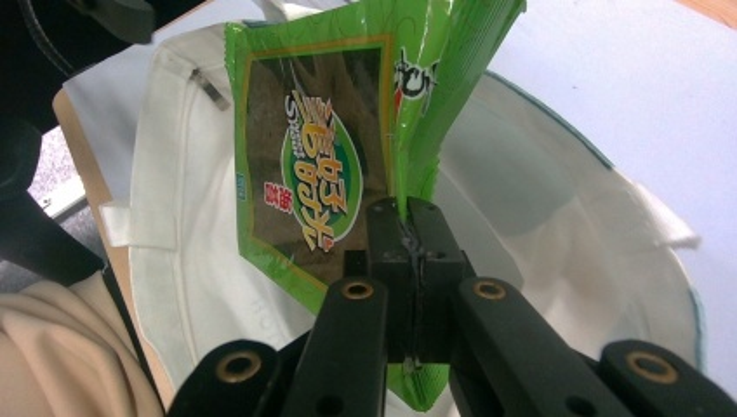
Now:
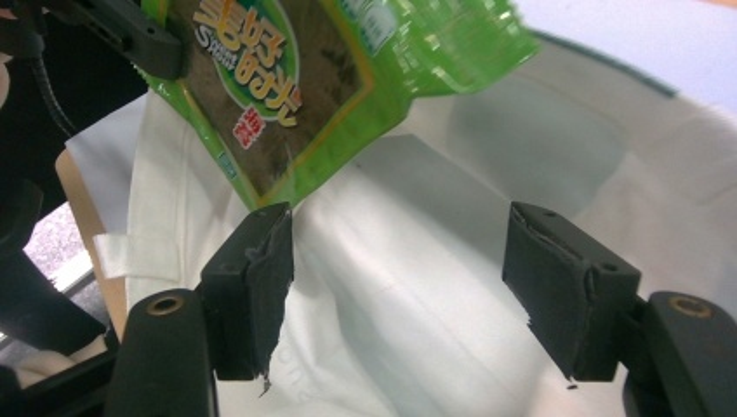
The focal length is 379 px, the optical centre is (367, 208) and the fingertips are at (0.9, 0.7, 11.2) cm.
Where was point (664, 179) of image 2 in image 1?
[598, 228]
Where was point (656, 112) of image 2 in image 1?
[597, 175]
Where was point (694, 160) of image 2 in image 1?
[619, 222]
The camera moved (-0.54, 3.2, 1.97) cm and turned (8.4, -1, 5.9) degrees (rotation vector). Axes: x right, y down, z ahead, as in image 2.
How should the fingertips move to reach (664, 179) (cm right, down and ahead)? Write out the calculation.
Match in image 1: (598, 228)
Lens distortion: small
Corrected for the turn = (598, 228) rotated by (-8.4, 1, -5.9) degrees = (614, 260)
Parallax in y = 260 - 179 = 81 px
Pixels from centre = 260 - 208 = 52 px
Depth = (focal length * move down - pixels from centre * move ahead) / parallax = (379 * 3.2 - 52 * 1.97) / 81 = (1212.8 - 102.44) / 81 = 1110.36 / 81 = 13.7 cm
Right of the camera ≈ 10.9 cm
Down from the camera ≈ -1.0 cm
From the fingertips = (right, down, depth) - fingertips = (10.9, -1.0, 13.7) - (0.9, 0.7, 11.2) = (10.0, -1.7, 2.5) cm
Is that point where the fingertips would close? no
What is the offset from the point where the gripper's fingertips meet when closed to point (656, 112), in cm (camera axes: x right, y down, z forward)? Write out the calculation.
Match in image 1: (597, 175)
Lens distortion: small
Corrected for the turn = (597, 175) rotated by (-8.4, 1, -5.9) degrees = (603, 207)
Parallax in y = 207 - 112 = 95 px
Pixels from centre = 207 - 208 = -1 px
Depth = (focal length * move down - pixels from centre * move ahead) / parallax = (379 * 3.2 - (-1) * 1.97) / 95 = (1212.8 - (-1.97)) / 95 = 1214.77 / 95 = 12.8 cm
Right of the camera = (x - centre x) * depth / focal length = (656 - 367) * 12.8 / 379 = 9.8 cm
Down from the camera = (y - centre y) * depth / focal length = (112 - 208) * 12.8 / 379 = -3.2 cm
From the fingertips = (right, down, depth) - fingertips = (9.8, -3.2, 12.8) - (0.9, 0.7, 11.2) = (8.9, -3.9, 1.6) cm
Is that point where the fingertips would close? no
